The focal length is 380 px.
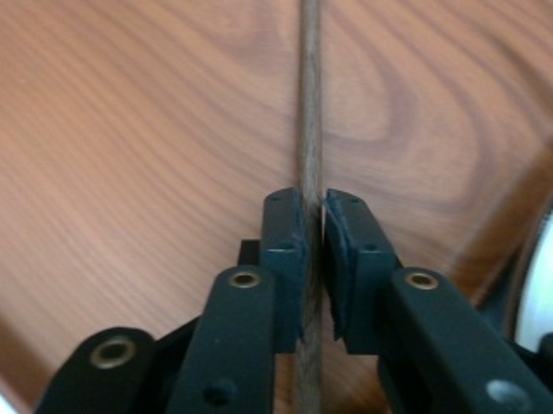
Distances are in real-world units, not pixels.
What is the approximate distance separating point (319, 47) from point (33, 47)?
96 mm

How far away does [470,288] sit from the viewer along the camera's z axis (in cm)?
10.4

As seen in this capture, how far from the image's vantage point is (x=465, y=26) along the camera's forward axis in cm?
13.1

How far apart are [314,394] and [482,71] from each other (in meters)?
0.12

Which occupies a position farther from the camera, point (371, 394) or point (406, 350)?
point (371, 394)

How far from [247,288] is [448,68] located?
0.11 m

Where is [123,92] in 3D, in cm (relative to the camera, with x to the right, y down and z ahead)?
(-5.0, -3.7, 12.3)

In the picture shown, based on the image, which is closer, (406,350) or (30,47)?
(406,350)

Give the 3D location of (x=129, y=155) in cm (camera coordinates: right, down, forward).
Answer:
(-4.6, -1.6, 11.8)

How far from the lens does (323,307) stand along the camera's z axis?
9.4cm

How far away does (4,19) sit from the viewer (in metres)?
0.13

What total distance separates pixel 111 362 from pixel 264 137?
82 mm

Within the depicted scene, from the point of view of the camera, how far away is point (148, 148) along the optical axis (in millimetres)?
119

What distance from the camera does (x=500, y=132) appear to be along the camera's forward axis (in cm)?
12.3

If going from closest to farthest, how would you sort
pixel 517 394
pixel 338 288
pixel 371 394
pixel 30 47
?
pixel 517 394, pixel 338 288, pixel 371 394, pixel 30 47

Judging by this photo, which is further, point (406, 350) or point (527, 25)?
point (527, 25)

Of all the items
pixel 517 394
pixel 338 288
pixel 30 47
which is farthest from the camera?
pixel 30 47

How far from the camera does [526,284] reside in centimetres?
8.5

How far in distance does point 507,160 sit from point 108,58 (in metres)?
0.14

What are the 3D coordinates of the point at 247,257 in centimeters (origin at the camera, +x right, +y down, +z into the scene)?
(-0.6, 1.1, 8.1)

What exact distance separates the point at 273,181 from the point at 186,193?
0.03 metres

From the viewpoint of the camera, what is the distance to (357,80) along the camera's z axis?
0.12 meters

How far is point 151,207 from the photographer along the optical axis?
11.5cm
